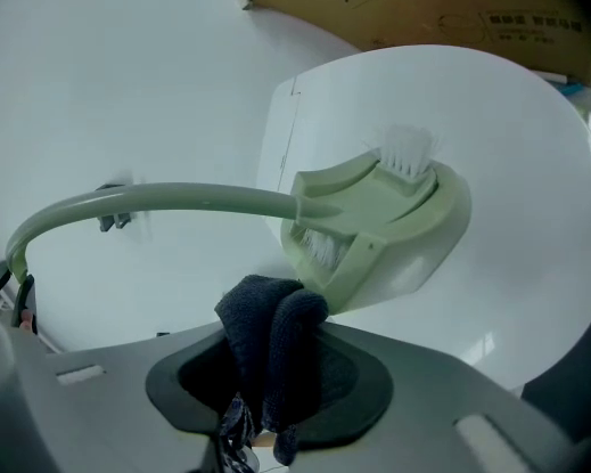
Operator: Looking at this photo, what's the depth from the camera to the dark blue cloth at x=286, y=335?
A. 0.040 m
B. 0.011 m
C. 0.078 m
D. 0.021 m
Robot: C.
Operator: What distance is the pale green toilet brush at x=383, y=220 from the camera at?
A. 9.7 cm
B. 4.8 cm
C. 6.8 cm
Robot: A.
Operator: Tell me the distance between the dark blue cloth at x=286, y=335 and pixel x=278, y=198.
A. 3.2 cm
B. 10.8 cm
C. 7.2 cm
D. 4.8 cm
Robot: C.
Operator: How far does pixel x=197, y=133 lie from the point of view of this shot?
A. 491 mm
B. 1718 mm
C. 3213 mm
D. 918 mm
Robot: A.
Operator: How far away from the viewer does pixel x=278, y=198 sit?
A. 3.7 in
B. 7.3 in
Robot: A.
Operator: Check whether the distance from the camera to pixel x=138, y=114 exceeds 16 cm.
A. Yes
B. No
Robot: A.
